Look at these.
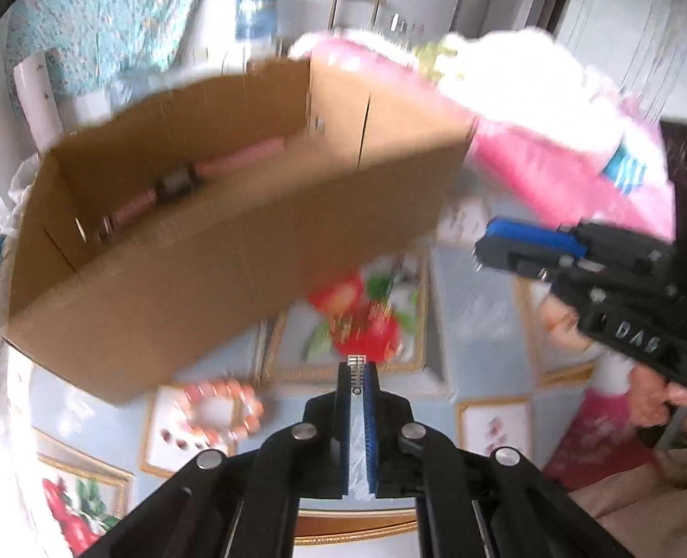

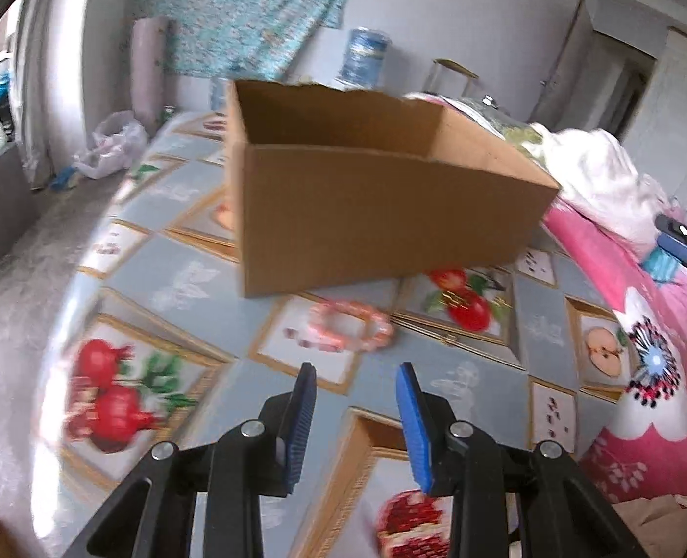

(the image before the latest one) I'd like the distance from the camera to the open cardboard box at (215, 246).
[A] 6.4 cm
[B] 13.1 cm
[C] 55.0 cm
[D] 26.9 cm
[B]
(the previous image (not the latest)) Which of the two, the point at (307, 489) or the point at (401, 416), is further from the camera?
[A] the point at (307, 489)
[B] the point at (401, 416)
[B]
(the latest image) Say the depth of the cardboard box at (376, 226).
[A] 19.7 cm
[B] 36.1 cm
[A]
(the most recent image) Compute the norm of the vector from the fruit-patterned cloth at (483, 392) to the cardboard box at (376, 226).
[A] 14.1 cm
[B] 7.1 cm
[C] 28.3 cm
[A]
